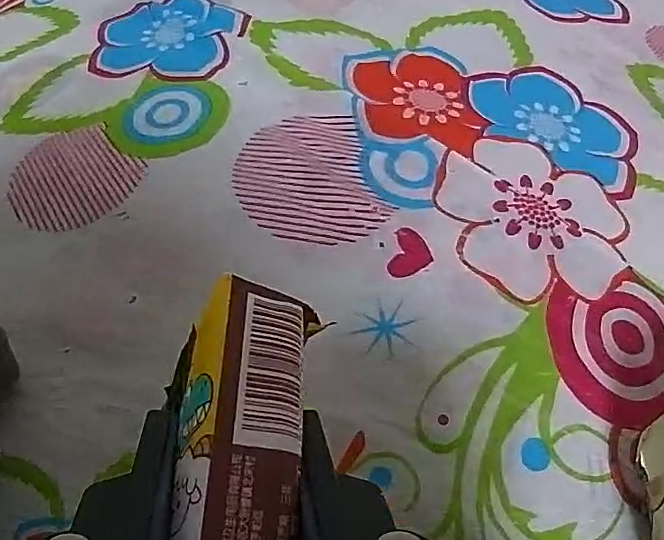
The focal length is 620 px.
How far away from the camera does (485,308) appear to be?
17.8 cm

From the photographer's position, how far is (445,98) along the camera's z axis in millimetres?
239

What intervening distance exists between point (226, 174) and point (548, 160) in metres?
0.119

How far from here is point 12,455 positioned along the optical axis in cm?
14.5

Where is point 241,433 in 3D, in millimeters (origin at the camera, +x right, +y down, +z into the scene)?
(-14, 26, 96)

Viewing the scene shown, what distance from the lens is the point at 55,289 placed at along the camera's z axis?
0.178m

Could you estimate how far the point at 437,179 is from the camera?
21.0 cm

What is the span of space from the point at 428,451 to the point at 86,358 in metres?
0.098

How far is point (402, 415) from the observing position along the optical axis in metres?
0.157

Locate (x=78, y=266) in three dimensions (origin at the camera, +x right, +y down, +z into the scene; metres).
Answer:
(-0.080, -0.001, 0.184)

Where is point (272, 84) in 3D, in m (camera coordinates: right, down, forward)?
(-0.023, -0.076, 0.243)

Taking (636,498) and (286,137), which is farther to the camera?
(286,137)

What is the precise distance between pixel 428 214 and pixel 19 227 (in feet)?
0.459

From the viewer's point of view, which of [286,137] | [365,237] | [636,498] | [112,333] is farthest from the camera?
[286,137]

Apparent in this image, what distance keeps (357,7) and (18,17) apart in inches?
7.37

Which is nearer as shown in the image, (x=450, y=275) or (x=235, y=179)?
(x=450, y=275)

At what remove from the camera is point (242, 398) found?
100 mm

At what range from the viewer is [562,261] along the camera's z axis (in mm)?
190

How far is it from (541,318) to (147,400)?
0.115 m

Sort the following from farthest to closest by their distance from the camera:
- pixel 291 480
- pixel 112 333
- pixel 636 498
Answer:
pixel 112 333 → pixel 636 498 → pixel 291 480

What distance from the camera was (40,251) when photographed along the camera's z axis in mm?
188

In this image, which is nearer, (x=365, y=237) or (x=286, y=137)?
(x=365, y=237)

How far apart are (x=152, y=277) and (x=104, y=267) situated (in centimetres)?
1.7
